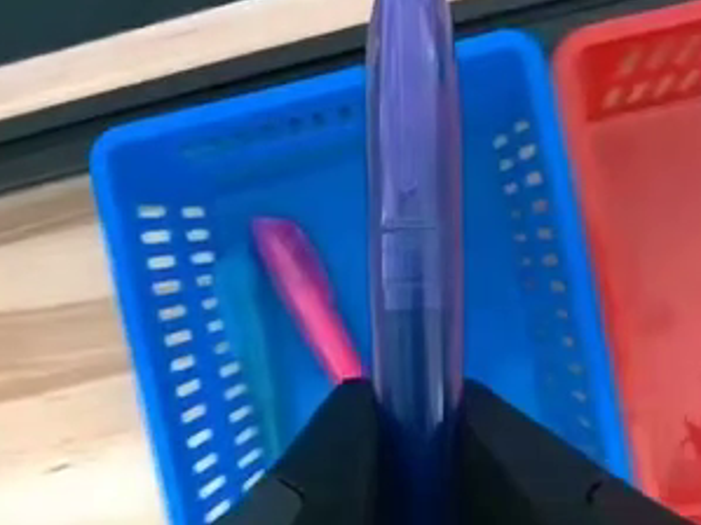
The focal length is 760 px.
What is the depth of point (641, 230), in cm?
22.5
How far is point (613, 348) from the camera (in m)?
0.180
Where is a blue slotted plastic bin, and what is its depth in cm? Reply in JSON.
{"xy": [214, 165], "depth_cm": 21.2}
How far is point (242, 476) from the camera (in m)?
0.226
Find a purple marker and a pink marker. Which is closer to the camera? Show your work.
Purple marker: pixel (413, 59), depth ~ 9.4 cm
Pink marker: pixel (287, 254), depth ~ 23.2 cm
Depths: 9.4 < 23.2
Closer to the camera: purple marker
